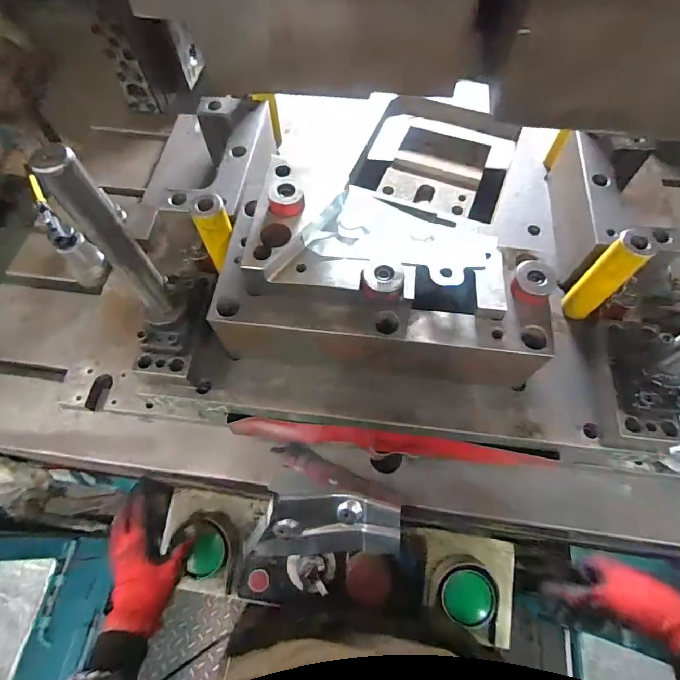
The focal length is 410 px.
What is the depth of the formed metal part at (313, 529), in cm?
57.8
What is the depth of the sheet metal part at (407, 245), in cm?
48.2
